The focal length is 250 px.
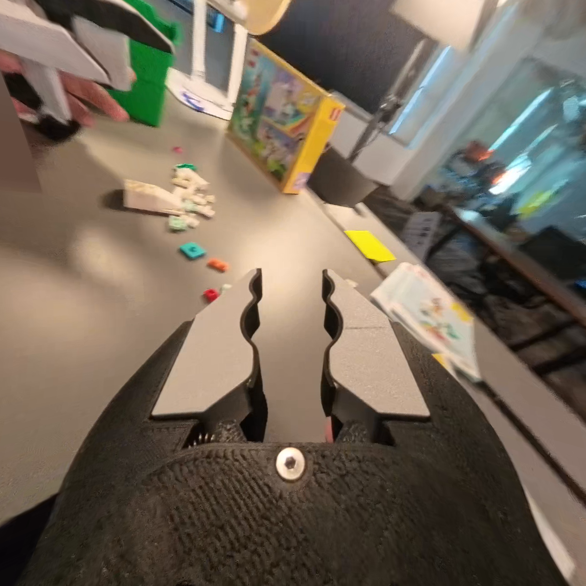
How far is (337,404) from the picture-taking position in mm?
72

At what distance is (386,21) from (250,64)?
1.649 metres

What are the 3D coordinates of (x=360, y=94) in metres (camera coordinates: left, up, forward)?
(-0.449, 1.317, 1.633)

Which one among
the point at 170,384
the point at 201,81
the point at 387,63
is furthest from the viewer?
the point at 387,63

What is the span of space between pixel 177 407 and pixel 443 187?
20.325 ft

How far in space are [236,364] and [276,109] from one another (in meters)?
0.427

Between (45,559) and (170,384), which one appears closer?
(45,559)

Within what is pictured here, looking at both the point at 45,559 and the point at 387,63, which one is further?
the point at 387,63

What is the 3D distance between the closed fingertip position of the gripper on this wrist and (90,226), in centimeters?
16.7

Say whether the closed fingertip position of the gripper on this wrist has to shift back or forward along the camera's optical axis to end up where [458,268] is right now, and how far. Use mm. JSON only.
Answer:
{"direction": "forward", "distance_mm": 3351}

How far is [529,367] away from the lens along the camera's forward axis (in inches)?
88.44

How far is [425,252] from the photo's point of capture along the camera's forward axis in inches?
83.10

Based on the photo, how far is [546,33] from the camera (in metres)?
3.348

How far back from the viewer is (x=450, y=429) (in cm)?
6.0

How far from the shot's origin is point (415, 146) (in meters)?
4.534

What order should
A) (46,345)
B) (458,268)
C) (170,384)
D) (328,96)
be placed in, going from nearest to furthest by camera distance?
(170,384) → (46,345) → (328,96) → (458,268)

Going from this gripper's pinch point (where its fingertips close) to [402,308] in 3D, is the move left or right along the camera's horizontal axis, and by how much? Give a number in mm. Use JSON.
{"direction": "right", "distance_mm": 142}

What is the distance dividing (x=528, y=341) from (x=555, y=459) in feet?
7.352

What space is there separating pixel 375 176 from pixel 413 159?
2.694ft

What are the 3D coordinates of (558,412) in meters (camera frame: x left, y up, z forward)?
(-0.363, -0.164, 0.336)

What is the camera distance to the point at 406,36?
1488 mm

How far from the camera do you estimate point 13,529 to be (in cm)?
9.1

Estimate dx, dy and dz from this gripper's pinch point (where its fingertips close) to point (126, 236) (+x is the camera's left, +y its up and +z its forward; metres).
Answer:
(0.136, 0.032, 0.048)

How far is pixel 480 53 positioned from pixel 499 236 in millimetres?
3627

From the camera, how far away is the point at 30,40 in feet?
0.448

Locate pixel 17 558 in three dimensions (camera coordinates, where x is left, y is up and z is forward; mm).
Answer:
(98, -94, 87)

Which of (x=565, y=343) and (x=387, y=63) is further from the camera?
(x=565, y=343)
